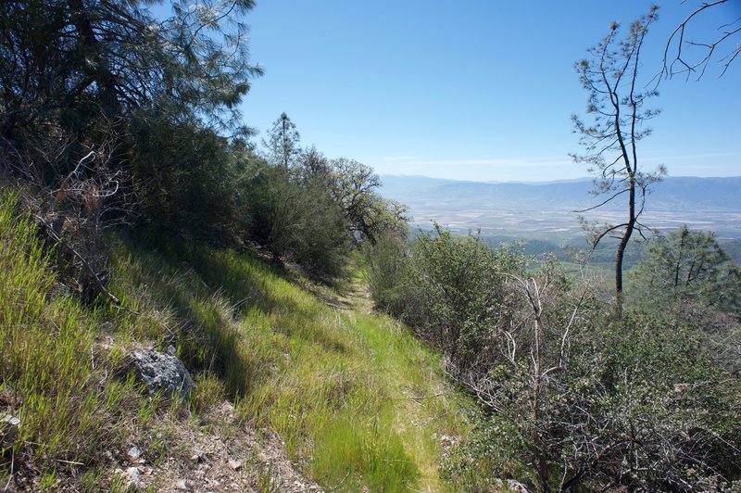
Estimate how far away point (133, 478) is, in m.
1.657
